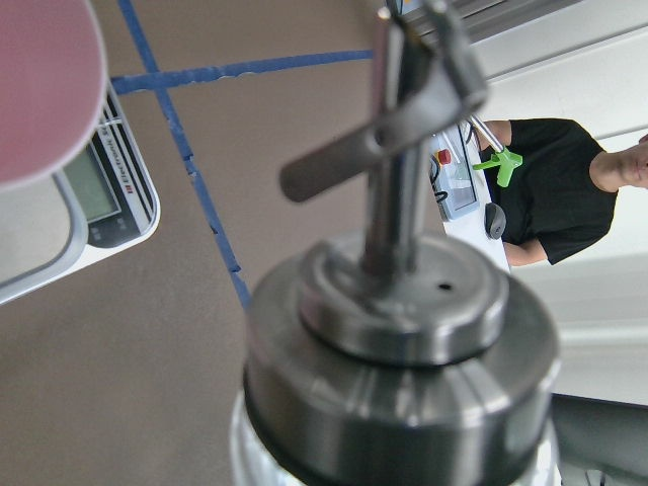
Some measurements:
- sensor-to-metal collar @ (395, 354) distance: 12 centimetres.
- the spot at pixel (608, 207) z-depth: 163 centimetres.
- nearer the camera, the spot at pixel (507, 177) or the spot at pixel (520, 311): The spot at pixel (520, 311).
- closest to lens, the spot at pixel (357, 300) or the spot at pixel (211, 368): The spot at pixel (357, 300).
- closer to viewer the spot at pixel (158, 312) vs the spot at pixel (425, 431): The spot at pixel (425, 431).
